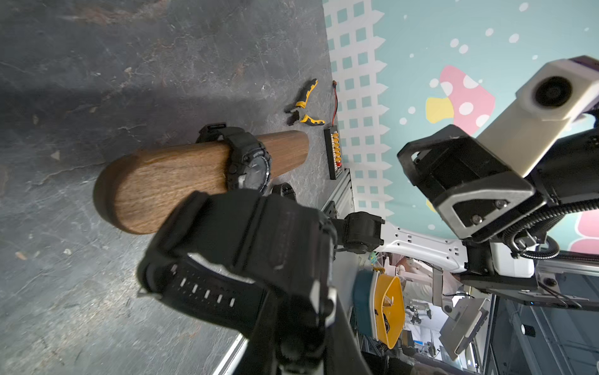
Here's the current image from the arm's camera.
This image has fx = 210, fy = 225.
**Please report the distance between the lens and the surface at [531, 166]. (in millimetres)**
182 mm.

**Please report the distance between the lens and the surface at [432, 39]. (in millimetres)**
554 mm.

**Please report the distance between the lens and the surface at [518, 300]. (in millimetres)**
552 mm.

**Please report the distance between the lens and the surface at [102, 145]. (in millimetres)**
178 mm.

**Please report the distance between the lens and the surface at [248, 201]. (in millimetres)**
80 mm.

**Please report the distance between the lens and the surface at [172, 80]. (in millimetres)**
227 mm.

